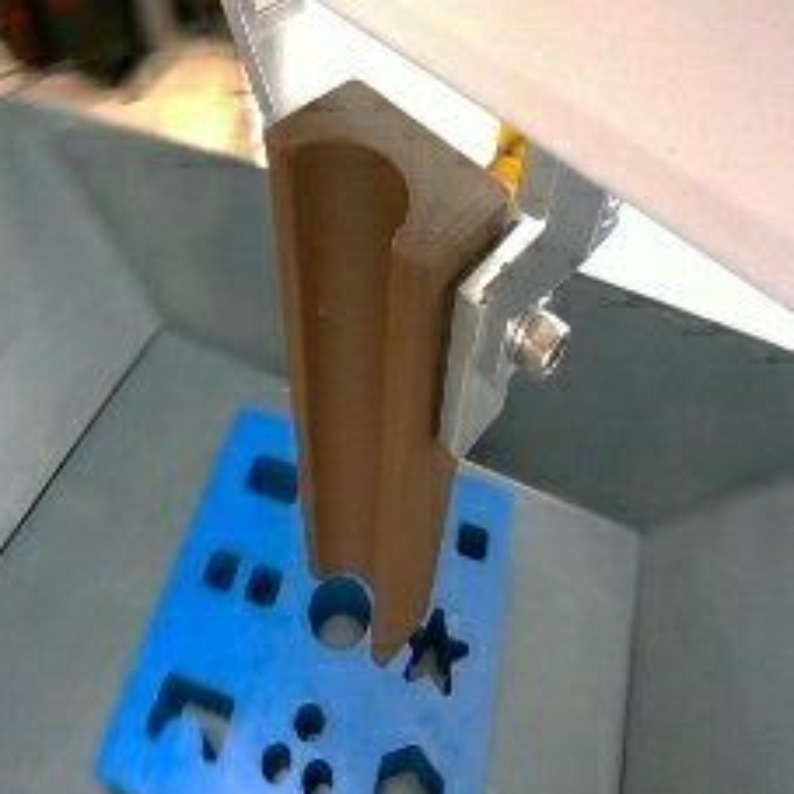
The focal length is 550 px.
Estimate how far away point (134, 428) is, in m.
0.511
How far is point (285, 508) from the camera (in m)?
0.413
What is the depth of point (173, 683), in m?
0.362
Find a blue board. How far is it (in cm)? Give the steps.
Pixel: (253, 715)
Edge pixels: (160, 611), (492, 710)
Size in pixels = sqrt((492 - 160)^2 + (710 - 611)^2) = 346 px
True size ≈ 22.6 cm
Distance = focal length * true size / size in pixels = 550 * 22.6 / 346 = 35.9 cm
